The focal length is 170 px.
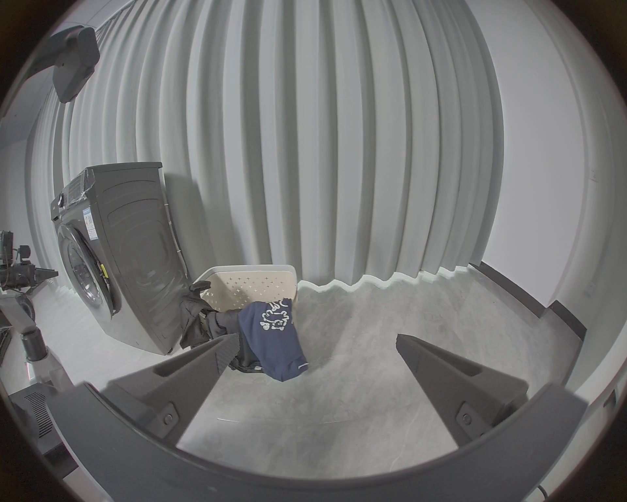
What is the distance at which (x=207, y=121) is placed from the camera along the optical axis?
2.138 ft

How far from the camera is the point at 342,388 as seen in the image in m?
0.512

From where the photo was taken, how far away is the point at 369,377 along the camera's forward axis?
54.1cm

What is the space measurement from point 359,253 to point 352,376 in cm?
66.9

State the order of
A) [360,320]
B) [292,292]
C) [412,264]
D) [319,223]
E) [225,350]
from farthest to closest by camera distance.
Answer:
[412,264], [319,223], [360,320], [292,292], [225,350]

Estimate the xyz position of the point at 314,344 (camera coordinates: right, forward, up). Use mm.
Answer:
(5, 705, -420)

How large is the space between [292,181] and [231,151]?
364 millimetres

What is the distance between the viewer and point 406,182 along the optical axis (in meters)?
0.857

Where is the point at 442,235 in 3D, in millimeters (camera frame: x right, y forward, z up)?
(881, 995, 103)

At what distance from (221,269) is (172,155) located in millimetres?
712

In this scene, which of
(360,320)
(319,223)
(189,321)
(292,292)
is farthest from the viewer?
(319,223)

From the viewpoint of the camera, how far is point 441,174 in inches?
33.52

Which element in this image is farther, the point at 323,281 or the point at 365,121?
the point at 323,281

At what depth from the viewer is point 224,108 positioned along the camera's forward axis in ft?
2.224

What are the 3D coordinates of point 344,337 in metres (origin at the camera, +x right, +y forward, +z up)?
(0.144, 0.734, -0.401)

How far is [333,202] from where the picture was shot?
0.914m

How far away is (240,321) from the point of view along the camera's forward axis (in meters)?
0.421

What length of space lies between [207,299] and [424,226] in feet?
4.016

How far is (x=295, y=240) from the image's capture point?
3.229 ft

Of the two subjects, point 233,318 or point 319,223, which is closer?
point 233,318

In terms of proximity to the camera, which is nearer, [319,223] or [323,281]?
[319,223]

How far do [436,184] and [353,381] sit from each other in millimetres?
1107

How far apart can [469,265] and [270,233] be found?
171.0 centimetres
